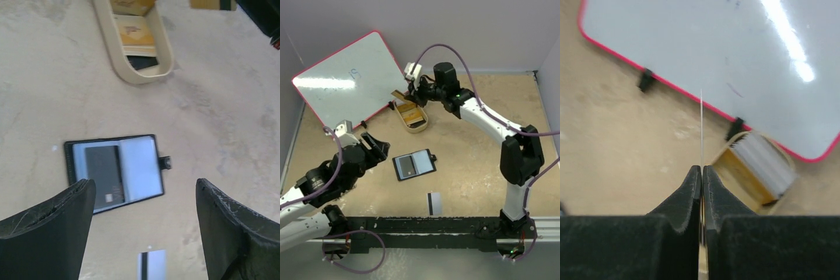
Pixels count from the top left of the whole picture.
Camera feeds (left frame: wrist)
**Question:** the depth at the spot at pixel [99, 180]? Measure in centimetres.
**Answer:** 35.4 cm

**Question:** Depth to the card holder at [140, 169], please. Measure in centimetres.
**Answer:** 39.4 cm

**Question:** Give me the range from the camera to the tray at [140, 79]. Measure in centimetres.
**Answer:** 39.7 cm

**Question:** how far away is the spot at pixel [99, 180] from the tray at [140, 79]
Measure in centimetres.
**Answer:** 16.8 cm

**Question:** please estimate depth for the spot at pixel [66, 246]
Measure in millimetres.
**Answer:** 102 mm

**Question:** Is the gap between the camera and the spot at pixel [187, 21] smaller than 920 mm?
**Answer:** yep

